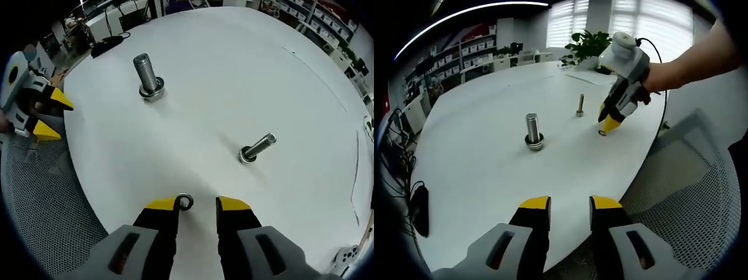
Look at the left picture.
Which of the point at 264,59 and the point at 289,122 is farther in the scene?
the point at 264,59

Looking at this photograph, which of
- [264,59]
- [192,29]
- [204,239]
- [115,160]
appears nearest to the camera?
[204,239]

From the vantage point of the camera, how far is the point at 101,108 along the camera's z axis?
18.3 cm

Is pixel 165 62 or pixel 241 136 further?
pixel 165 62

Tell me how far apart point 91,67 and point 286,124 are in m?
0.459

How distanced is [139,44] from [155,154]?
29.4 centimetres

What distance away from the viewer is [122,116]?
0.567ft

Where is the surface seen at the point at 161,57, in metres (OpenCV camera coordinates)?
(-0.051, -0.161, 0.218)

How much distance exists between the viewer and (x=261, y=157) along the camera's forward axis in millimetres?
141

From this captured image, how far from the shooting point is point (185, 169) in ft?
0.466

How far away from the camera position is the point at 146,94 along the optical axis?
0.163 metres

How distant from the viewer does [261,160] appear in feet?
0.457

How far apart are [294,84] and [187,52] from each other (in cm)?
23.4

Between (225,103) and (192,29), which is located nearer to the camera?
(225,103)

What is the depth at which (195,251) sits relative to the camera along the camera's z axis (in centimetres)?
10.7

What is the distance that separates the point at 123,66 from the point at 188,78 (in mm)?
152

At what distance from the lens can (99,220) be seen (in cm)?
12.2

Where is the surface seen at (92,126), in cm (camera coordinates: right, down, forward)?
(-15.5, -2.2, 17.2)

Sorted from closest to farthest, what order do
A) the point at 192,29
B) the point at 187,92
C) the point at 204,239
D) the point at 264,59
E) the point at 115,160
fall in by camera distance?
the point at 204,239
the point at 115,160
the point at 187,92
the point at 264,59
the point at 192,29

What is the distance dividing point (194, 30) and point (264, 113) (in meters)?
0.296

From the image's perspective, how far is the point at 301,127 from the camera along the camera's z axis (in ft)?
0.496

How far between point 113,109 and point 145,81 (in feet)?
0.250

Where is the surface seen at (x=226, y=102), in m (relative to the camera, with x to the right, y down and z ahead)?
(0.055, -0.052, 0.170)
